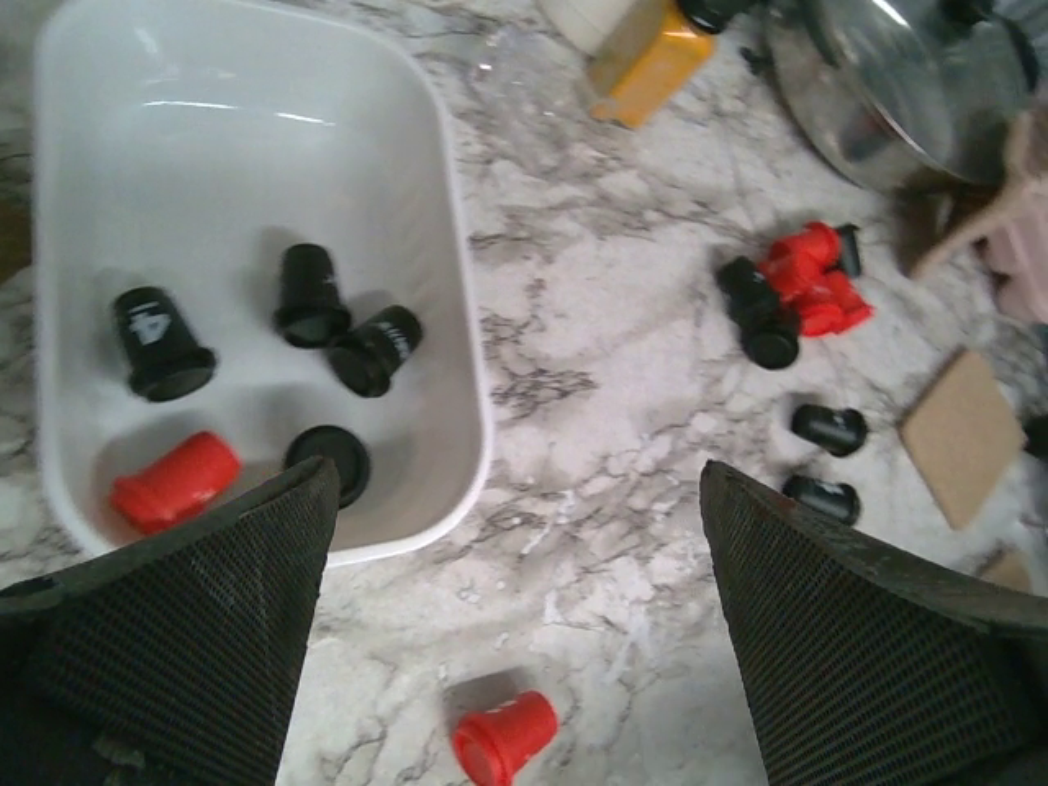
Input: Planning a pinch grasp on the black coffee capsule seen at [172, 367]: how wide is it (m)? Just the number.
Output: 0.028
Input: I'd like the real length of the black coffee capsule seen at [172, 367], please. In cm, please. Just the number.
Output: 4.7
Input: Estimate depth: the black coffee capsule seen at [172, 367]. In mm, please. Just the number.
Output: 257
